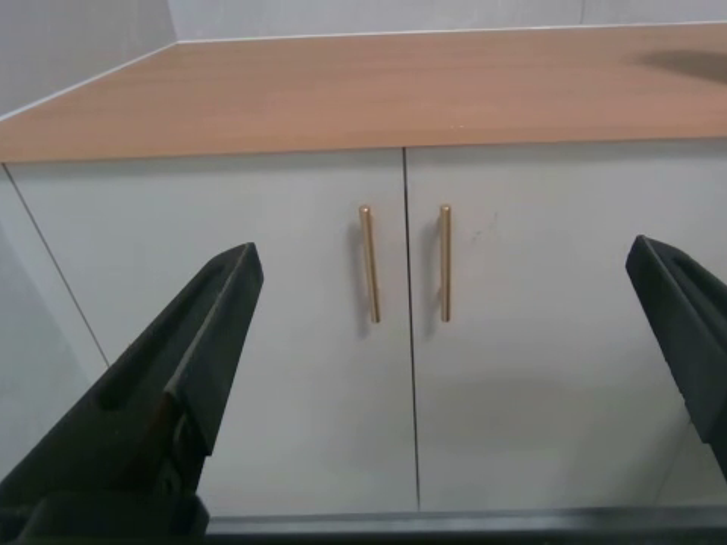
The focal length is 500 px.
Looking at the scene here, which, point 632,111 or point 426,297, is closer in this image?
point 632,111

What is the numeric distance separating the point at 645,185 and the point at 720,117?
0.086m

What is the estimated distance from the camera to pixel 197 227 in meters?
0.533

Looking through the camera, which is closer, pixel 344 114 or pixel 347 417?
pixel 344 114

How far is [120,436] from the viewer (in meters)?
0.076

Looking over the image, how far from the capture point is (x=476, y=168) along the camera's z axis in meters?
0.471

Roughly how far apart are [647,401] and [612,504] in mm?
266

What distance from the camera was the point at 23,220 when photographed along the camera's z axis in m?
0.548

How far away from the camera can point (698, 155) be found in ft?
1.465

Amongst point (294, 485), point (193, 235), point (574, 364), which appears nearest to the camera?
point (193, 235)

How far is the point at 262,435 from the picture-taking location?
2.374 feet

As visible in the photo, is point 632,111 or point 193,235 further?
point 193,235

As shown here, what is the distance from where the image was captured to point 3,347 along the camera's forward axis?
560 mm

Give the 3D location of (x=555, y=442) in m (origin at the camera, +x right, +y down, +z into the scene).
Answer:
(0.286, 0.255, 0.710)

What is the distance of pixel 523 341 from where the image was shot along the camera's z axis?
59.6 cm

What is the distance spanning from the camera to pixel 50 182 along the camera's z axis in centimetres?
51.8

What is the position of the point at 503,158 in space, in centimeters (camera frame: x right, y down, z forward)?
(13.4, -10.9, 46.3)

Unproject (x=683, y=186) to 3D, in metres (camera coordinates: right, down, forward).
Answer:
(0.321, -0.086, 0.467)

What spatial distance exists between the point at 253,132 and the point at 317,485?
1.874ft

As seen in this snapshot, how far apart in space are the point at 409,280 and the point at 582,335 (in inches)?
9.03

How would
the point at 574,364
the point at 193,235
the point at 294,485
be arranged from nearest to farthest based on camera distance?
the point at 193,235 < the point at 574,364 < the point at 294,485

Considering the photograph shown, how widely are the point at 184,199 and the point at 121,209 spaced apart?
68mm

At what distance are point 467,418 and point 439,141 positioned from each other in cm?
41.0
